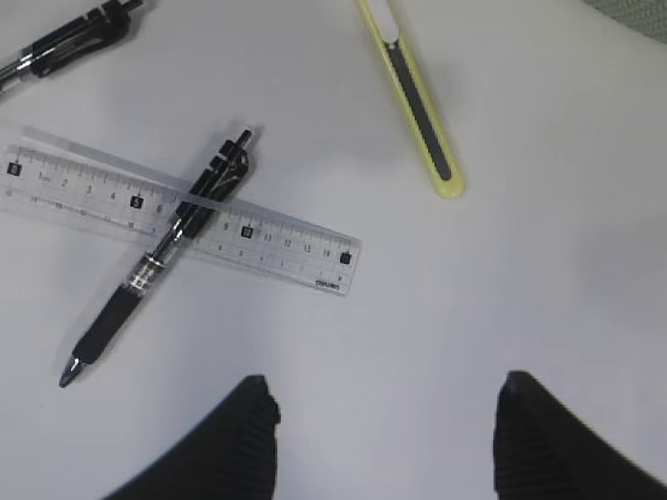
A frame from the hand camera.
Measured sideways from the fingers, the position of the ruler is 14 cm left.
With respect to the fingers, the yellow utility knife is located on the right.
Before approaching the pen near [105, 24], the arm must first move 12 cm left and 6 cm up.
Along where the gripper points, the separation between its tips and the pen near [105, 24] is 19 cm.
